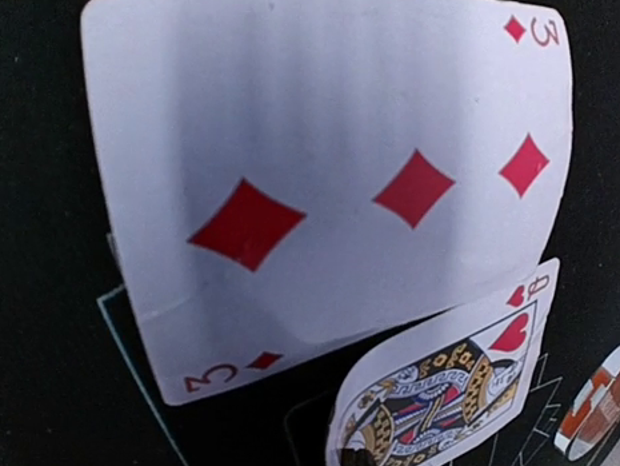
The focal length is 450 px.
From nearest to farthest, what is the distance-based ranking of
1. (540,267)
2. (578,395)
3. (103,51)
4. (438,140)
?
(103,51) < (438,140) < (540,267) < (578,395)

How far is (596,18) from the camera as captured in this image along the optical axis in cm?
8.2

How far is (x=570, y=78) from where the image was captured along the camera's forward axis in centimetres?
7.9

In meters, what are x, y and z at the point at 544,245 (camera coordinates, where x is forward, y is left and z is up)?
(0.094, -0.053, -0.003)

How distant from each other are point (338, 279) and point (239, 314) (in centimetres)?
1.6

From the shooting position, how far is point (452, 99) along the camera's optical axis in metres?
0.07

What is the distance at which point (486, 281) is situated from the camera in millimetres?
89

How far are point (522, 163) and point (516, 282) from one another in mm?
32

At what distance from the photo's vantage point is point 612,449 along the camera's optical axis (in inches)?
10.24

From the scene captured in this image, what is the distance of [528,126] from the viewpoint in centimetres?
7.6

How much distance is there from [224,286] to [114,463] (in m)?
0.04

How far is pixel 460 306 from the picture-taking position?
90 millimetres

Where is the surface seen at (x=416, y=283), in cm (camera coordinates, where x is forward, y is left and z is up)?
(7.8, -1.9, -0.9)

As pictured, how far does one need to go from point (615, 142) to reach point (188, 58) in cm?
11.0

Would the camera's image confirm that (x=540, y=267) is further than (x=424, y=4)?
Yes

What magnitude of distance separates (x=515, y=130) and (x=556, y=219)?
37 mm

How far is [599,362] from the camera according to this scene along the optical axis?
15.6 cm

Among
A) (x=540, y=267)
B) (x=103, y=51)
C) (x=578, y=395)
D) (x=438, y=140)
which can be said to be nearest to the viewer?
(x=103, y=51)

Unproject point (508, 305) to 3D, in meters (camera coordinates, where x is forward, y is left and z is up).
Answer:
(0.099, -0.047, -0.017)

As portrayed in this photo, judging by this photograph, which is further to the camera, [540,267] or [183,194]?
[540,267]

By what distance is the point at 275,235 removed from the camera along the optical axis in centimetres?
6.1

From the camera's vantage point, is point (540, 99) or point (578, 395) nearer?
point (540, 99)

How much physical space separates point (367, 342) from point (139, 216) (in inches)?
1.87
